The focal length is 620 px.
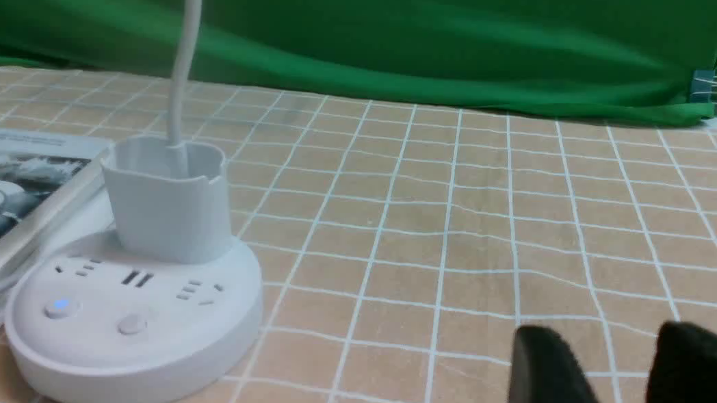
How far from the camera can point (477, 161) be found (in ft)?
1.847

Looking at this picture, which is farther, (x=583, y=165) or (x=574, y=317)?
(x=583, y=165)

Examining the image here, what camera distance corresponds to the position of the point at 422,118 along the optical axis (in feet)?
2.103

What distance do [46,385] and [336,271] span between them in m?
0.181

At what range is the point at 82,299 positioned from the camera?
1.114ft

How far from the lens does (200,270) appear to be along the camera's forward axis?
1.187 feet

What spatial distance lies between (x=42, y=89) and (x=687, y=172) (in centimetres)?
66.0

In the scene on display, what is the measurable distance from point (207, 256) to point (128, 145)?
0.268 ft

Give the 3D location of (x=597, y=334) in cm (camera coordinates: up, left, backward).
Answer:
(-8.0, -14.3, -36.8)

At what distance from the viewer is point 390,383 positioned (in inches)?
13.13

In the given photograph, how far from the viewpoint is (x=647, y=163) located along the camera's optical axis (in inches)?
22.06

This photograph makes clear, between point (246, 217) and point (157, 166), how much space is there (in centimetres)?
11.3

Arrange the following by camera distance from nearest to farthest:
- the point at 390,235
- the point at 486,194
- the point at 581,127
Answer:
the point at 390,235, the point at 486,194, the point at 581,127

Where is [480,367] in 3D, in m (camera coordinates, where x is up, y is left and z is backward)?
(-0.093, -0.068, -0.344)

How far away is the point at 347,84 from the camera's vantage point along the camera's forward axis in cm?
68.0

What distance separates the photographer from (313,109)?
0.660 meters

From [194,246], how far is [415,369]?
144 mm

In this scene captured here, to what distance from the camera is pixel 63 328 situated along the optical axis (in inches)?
12.60

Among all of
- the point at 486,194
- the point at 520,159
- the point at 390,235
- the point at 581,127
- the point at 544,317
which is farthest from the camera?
the point at 581,127

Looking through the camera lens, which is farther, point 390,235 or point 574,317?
point 390,235

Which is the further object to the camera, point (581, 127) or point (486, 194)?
point (581, 127)

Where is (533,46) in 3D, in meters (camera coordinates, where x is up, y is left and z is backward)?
(0.157, -0.178, -0.629)

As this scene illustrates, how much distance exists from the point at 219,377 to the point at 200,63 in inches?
17.80
